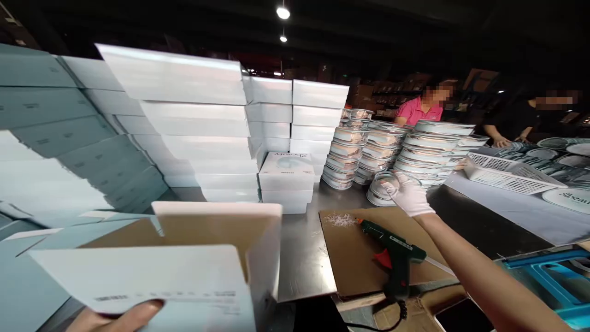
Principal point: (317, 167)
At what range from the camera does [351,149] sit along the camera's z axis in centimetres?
50.2

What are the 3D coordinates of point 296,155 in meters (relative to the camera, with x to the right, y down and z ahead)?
(-0.069, -0.051, 0.485)

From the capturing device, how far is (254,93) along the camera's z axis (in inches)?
13.87

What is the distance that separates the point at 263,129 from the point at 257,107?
83 millimetres

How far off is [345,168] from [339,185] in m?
0.117

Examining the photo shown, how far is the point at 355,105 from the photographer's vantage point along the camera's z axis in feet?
17.505

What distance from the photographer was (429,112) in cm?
118.3

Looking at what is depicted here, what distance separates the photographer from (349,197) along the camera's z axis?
66.3cm

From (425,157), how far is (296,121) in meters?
0.474

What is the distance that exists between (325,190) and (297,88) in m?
0.520

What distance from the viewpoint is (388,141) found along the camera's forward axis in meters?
0.510

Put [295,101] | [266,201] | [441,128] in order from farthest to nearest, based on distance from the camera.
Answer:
[441,128] > [266,201] > [295,101]

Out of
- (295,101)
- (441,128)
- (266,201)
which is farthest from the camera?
(441,128)

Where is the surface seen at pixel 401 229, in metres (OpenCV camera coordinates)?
(0.243, 0.237, 0.419)

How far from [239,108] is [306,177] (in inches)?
9.36

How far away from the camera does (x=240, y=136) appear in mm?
263

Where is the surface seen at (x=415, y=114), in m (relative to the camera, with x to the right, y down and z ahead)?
(0.782, -0.552, 1.161)

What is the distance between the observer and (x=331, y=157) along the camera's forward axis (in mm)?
564

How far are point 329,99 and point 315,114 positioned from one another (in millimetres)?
57

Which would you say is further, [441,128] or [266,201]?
[441,128]

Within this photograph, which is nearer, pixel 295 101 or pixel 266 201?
pixel 295 101

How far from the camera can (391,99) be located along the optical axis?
16.137 feet
